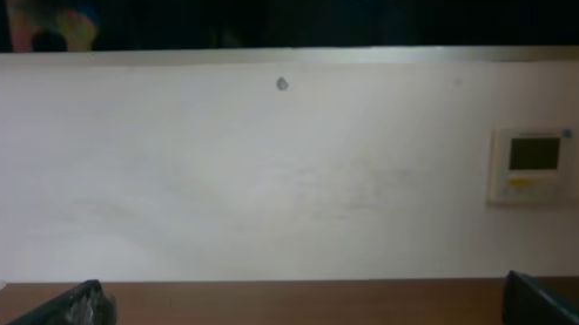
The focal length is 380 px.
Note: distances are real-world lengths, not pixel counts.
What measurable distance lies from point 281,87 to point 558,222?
52.2cm

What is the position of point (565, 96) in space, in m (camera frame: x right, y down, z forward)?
(0.442, -0.105, 0.602)

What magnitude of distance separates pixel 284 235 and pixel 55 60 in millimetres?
467

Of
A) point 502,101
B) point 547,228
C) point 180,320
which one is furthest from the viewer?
point 547,228

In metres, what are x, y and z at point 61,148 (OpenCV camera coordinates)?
(-0.374, -0.023, 0.623)

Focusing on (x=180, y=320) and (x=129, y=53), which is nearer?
(x=180, y=320)

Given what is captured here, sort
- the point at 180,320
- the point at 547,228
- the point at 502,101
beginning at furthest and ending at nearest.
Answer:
1. the point at 547,228
2. the point at 502,101
3. the point at 180,320

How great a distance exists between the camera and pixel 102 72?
23.71 inches

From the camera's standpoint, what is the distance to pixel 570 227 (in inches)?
25.37

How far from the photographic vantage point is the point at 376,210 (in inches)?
25.22

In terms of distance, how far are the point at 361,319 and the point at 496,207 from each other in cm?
30.3

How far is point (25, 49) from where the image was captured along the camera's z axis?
63.9cm

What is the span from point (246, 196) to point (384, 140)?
24.6 centimetres

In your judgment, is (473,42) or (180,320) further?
(473,42)

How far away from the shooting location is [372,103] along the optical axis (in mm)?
610

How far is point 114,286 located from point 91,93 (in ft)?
1.069

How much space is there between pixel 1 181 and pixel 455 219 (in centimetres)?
76.5

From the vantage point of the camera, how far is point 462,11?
2.088ft

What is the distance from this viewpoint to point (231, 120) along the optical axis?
2.018 feet

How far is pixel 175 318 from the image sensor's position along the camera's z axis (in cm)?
55.4

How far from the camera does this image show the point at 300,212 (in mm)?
642

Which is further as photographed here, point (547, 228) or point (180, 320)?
point (547, 228)

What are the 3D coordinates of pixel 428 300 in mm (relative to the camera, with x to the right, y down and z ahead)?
(217, 217, 593)
